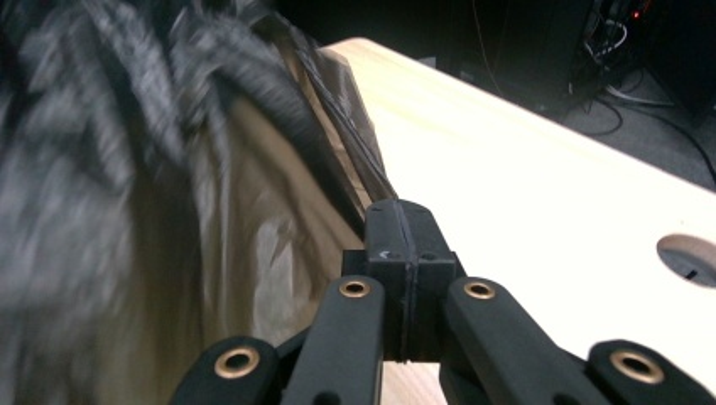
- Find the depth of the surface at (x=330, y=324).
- Roughly 6.2 cm.
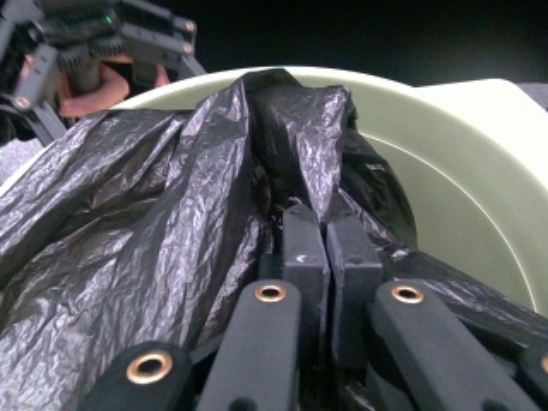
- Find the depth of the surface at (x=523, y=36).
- Roughly 119.2 cm.
